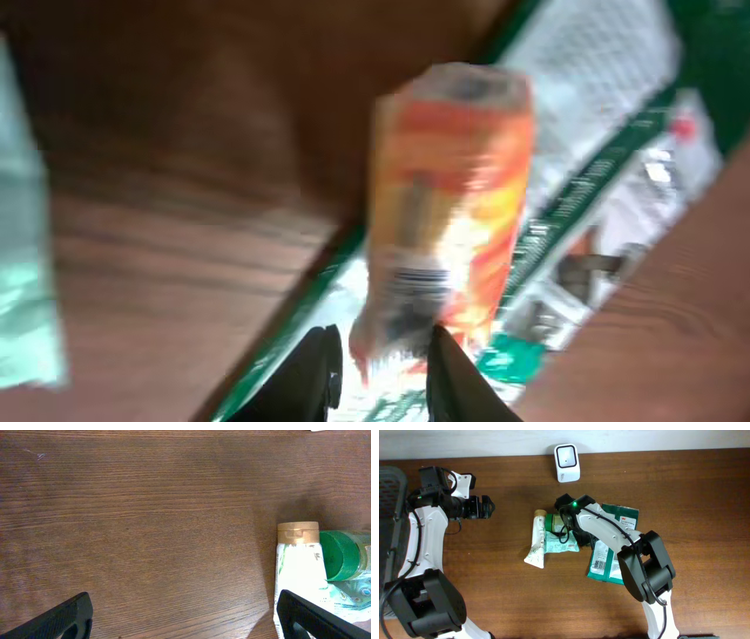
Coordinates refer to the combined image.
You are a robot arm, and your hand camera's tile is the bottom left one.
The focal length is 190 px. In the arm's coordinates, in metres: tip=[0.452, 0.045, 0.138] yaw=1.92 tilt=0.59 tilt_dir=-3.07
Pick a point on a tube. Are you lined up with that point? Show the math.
Tube: at (298, 569)
Going straight down, the gripper lands at: (163, 573)
Error right in the picture ≈ 0.163 m
Error up in the picture ≈ 0.008 m
Picture right, in the arm's axes = (cos(yaw), sin(yaw)) = (cos(1.92), sin(1.92)) = (-0.342, 0.940)
Picture up, in the arm's axes = (-sin(yaw), cos(yaw)) = (-0.940, -0.342)
Move = error right × picture right + error up × picture up = 0.163 × (-0.342, 0.940) + 0.008 × (-0.940, -0.342) = (-0.063, 0.150) m
New position = tip + move = (0.452, 0.045) + (-0.063, 0.150) = (0.389, 0.195) m
Distance to move = √((-0.063)² + 0.150²) = 0.163 m
Lined up (within 0.02 m)? 0.163 ≥ 0.02, so no
